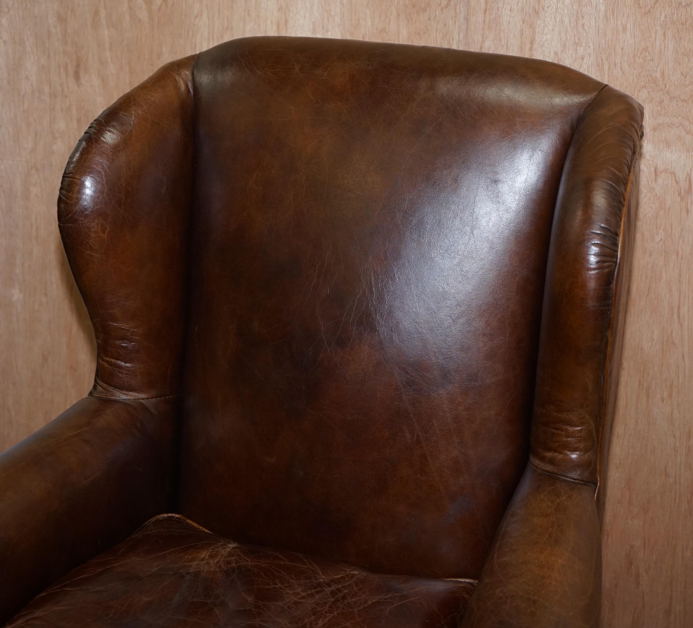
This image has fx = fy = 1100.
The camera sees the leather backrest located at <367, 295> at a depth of 4.3 ft.
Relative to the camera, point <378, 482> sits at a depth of 4.3 ft.
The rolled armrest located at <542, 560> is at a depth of 3.5 ft.
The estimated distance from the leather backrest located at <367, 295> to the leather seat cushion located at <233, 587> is 1.2 ft.
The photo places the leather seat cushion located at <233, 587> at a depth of 4.0 ft.
